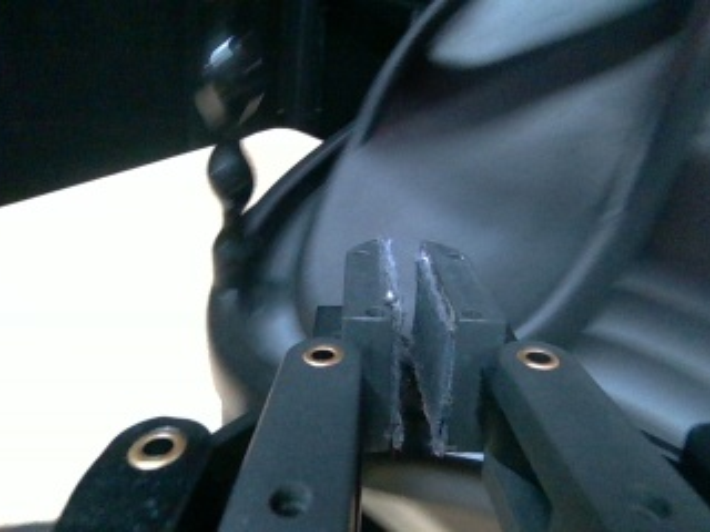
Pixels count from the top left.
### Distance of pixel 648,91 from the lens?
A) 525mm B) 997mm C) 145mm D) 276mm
C) 145mm

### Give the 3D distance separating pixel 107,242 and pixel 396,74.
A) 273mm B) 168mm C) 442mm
A) 273mm

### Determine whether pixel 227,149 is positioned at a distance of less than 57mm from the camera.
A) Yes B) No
B) No

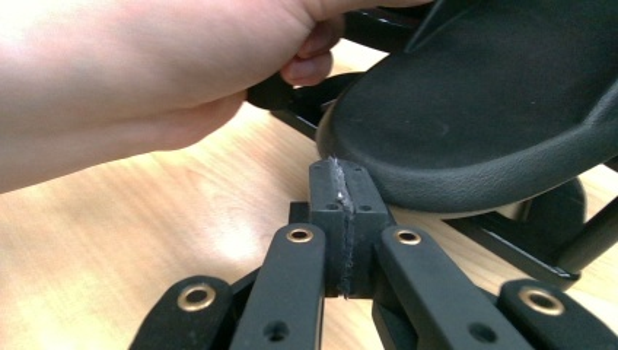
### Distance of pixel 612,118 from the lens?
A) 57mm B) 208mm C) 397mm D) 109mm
D) 109mm

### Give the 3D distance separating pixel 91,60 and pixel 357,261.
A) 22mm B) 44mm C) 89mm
C) 89mm

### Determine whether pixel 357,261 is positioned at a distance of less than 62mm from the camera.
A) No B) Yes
A) No

